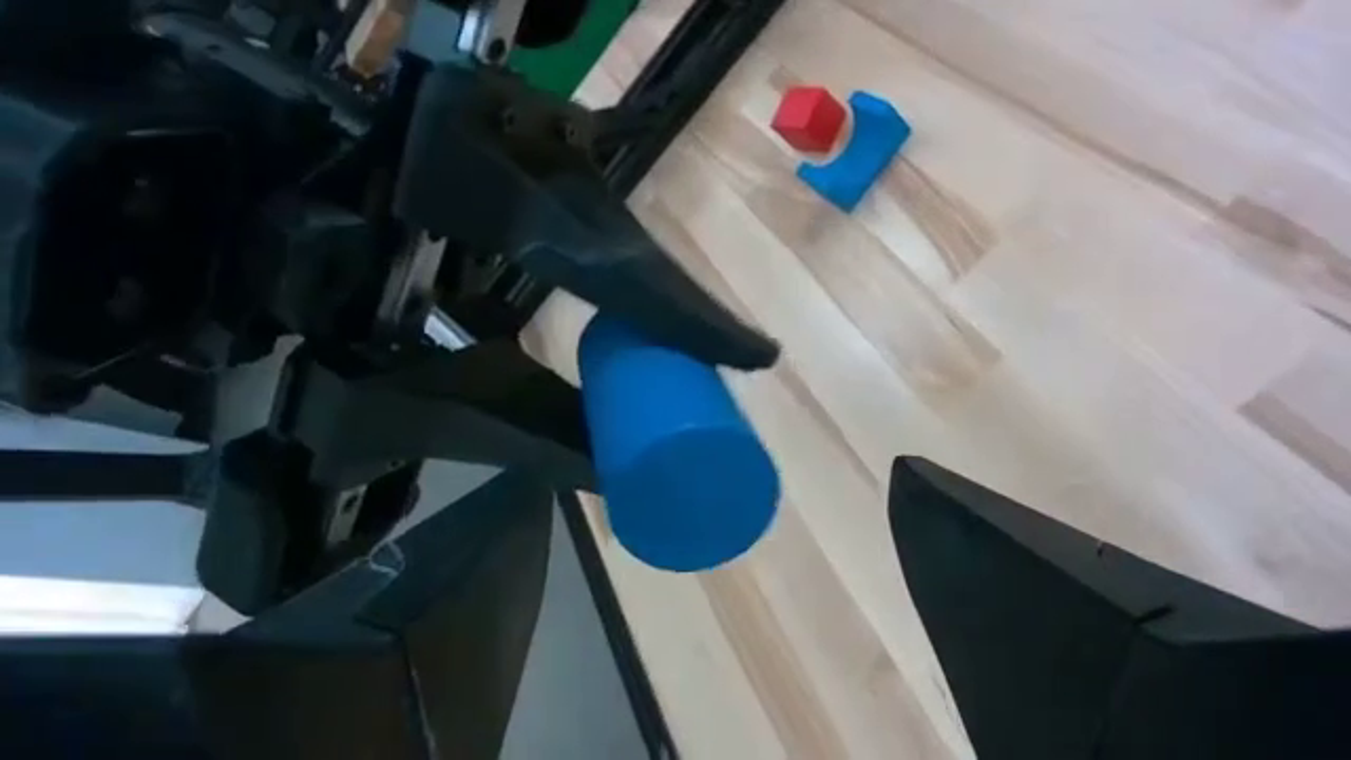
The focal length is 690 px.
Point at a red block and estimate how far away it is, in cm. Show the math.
Location: (809, 117)
Endpoints: (780, 103), (838, 132)
Size in the image = √((838 − 780)² + (132 − 103)²) = 65 px
Physical size ≈ 4.2 cm
Depth = focal length × physical size ÷ size in the image = 690 × 4.2 ÷ 65 = 44.6 cm
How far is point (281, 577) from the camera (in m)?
0.161
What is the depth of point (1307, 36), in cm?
28.5
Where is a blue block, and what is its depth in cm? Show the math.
Location: (841, 178)
Endpoints: (823, 194), (889, 104)
Size in the image = √((889 − 823)² + (194 − 104)²) = 112 px
Physical size ≈ 6.2 cm
Depth = focal length × physical size ÷ size in the image = 690 × 6.2 ÷ 112 = 38.2 cm
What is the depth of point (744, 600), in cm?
38.6
